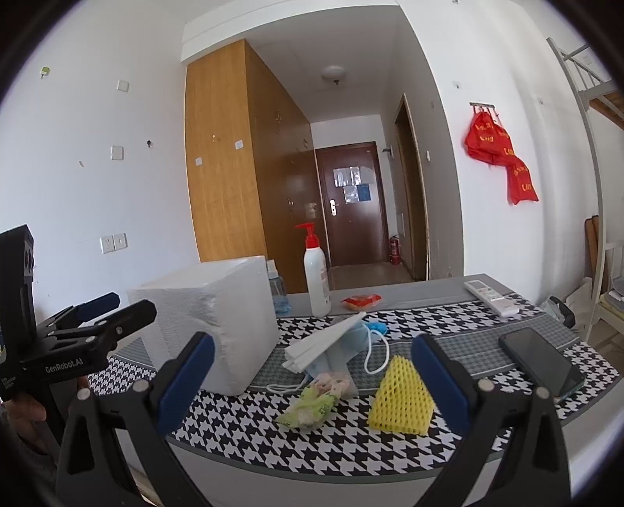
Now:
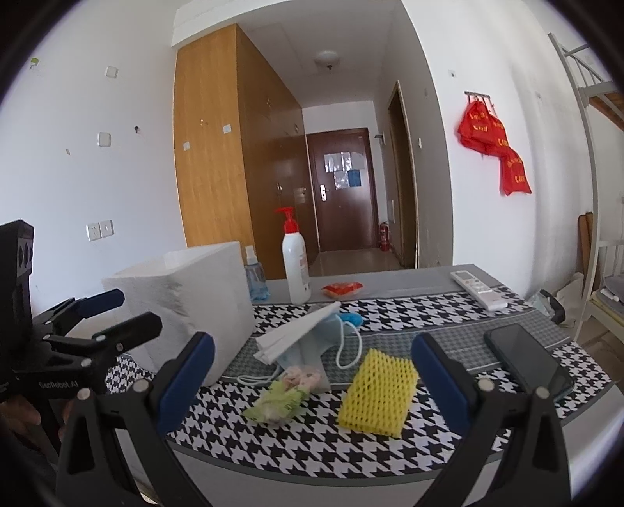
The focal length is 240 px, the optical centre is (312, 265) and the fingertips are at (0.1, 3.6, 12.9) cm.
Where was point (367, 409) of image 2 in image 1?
[395, 410]
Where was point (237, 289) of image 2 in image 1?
[264, 302]
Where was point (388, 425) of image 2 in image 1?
[416, 424]
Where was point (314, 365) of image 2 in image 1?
[342, 372]
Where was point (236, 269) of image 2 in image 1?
[263, 282]
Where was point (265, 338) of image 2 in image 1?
[294, 348]
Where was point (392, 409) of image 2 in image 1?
[419, 410]
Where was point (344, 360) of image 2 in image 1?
[372, 367]
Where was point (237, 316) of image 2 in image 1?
[263, 327]
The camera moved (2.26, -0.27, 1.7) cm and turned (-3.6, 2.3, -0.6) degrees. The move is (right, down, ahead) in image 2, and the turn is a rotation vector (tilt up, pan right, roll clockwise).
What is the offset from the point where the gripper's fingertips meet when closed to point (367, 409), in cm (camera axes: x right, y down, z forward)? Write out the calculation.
Match in image 1: (395, 410)
Lens distortion: too large to triangulate
Depth ~ 20.0 cm
Right of the camera ~ 5.4 cm
Down from the camera ~ 14.1 cm
Offset = (right, down, depth) - fingertips = (5.4, 14.1, 20.0) - (0.1, 3.6, 12.9) = (5.3, 10.5, 7.1) cm
Would closing now pinch that exact spot? no
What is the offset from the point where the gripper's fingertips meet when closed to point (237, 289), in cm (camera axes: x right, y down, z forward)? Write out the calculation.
Match in image 1: (264, 302)
Lens distortion: too large to triangulate
Depth ~ 35.9 cm
Right of the camera ~ -11.6 cm
Down from the camera ~ 3.7 cm
Offset = (right, down, depth) - fingertips = (-11.6, 3.7, 35.9) - (0.1, 3.6, 12.9) = (-11.7, 0.1, 23.0) cm
Would closing now pinch that exact spot? no
